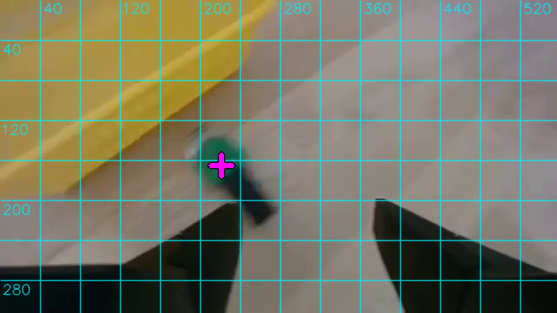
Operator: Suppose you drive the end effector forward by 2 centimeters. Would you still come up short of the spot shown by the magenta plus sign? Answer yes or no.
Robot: Yes.
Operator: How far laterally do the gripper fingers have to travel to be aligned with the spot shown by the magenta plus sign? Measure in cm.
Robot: Left by 4.2 centimeters.
